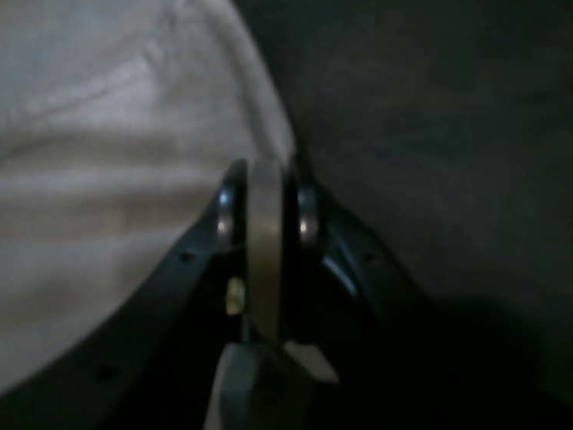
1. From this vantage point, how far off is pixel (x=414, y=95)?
Approx. 14.0cm.
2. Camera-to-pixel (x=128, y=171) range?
Approx. 15.0cm.
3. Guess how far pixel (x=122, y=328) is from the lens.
Approx. 6.6cm.
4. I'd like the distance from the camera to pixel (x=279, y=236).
Approx. 9.1cm.
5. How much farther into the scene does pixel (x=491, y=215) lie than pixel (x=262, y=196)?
Approx. 3.7cm.
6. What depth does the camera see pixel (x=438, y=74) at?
Approx. 13.9cm.
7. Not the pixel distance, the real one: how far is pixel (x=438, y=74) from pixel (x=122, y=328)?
Approx. 12.3cm.
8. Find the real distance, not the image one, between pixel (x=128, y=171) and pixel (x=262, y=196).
Approx. 7.6cm.
